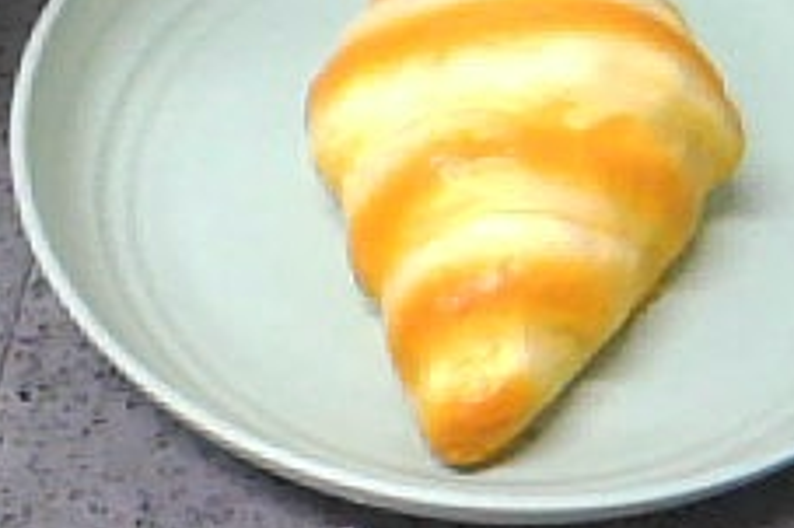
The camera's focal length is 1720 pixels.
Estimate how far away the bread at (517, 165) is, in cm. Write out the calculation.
Physical size ≈ 7.8 cm
Opposite edges: (355, 21), (656, 288)
Size in pixels = √((656 − 355)² + (288 − 21)²) = 402 px
Depth = focal length × physical size ÷ size in pixels = 1720 × 7.8 ÷ 402 = 33.4 cm
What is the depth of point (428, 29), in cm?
32.2
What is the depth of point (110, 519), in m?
0.32
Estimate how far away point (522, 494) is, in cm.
28.8
